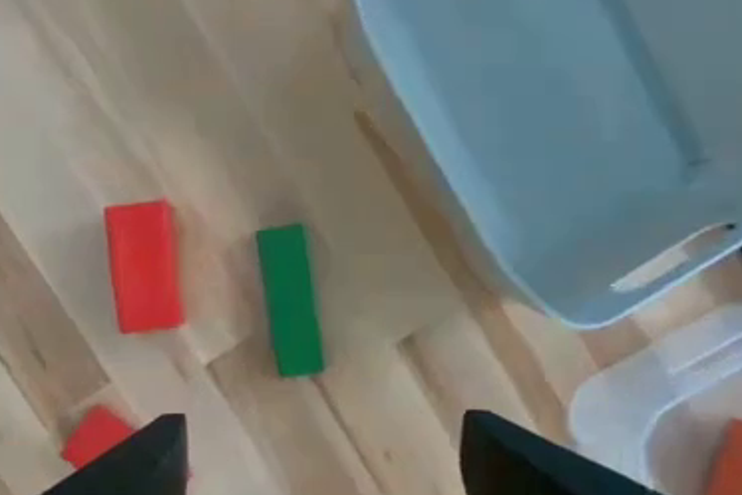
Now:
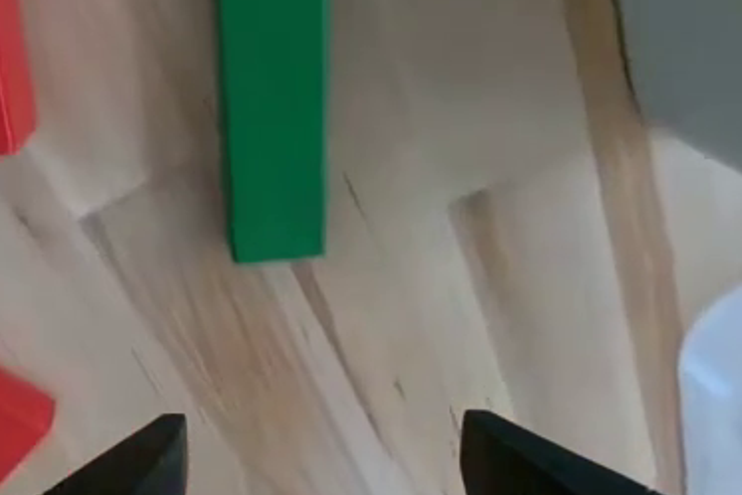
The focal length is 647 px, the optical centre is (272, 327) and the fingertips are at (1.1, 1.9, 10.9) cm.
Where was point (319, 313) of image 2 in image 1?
[333, 410]
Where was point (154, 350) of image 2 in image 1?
[244, 438]
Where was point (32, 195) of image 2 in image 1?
[182, 354]
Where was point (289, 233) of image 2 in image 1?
[306, 357]
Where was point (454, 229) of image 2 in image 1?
[400, 356]
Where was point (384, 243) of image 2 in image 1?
[361, 367]
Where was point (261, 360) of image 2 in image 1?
[302, 441]
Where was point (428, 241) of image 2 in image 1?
[386, 365]
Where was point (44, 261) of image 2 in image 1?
[187, 388]
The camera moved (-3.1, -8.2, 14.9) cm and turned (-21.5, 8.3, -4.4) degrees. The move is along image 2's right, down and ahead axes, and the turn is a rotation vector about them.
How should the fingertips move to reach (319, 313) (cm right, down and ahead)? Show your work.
Same point in image 1: (333, 410)
Lens distortion: small
Corrected for the turn = (333, 410) rotated by (21.5, -8.3, 4.4) degrees = (241, 164)
Parallax in y = 164 - 313 = -149 px
Pixels from centre = 164 - 327 = -163 px
Depth = (focal length * move down - pixels from centre * move ahead) / parallax = (647 * (-8.2) - (-163) * 14.9) / (-149) = (-5305.4 - (-2428.7)) / (-149) = -2876.7 / (-149) = 19.3 cm
Right of the camera = (x - centre x) * depth / focal length = (319 - 272) * 19.3 / 647 = 1.4 cm
Down from the camera = (y - centre y) * depth / focal length = (313 - 327) * 19.3 / 647 = -0.4 cm
Offset = (right, down, depth) - fingertips = (1.4, -0.4, 19.3) - (1.1, 1.9, 10.9) = (0.3, -2.3, 8.4) cm
Is that point where the fingertips would close? no
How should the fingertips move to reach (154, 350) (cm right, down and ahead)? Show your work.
Same point in image 1: (244, 438)
Lens distortion: small
Corrected for the turn = (244, 438) rotated by (21.5, -8.3, 4.4) degrees = (148, 186)
Parallax in y = 186 - 350 = -164 px
Pixels from centre = 186 - 327 = -141 px
Depth = (focal length * move down - pixels from centre * move ahead) / parallax = (647 * (-8.2) - (-141) * 14.9) / (-164) = (-5305.4 - (-2100.9)) / (-164) = -3204.5 / (-164) = 19.5 cm
Right of the camera = (x - centre x) * depth / focal length = (154 - 272) * 19.5 / 647 = -3.6 cm
Down from the camera = (y - centre y) * depth / focal length = (350 - 327) * 19.5 / 647 = 0.7 cm
Offset = (right, down, depth) - fingertips = (-3.6, 0.7, 19.5) - (1.1, 1.9, 10.9) = (-4.7, -1.2, 8.6) cm
Is that point where the fingertips would close? no
